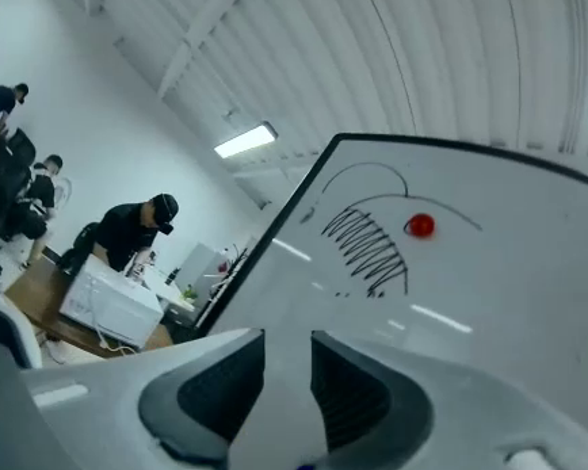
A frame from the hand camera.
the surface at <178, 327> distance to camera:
2193 mm
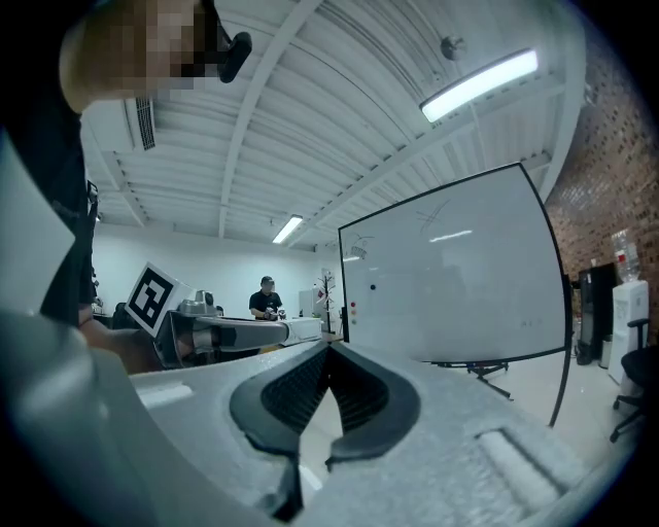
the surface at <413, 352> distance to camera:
680 mm
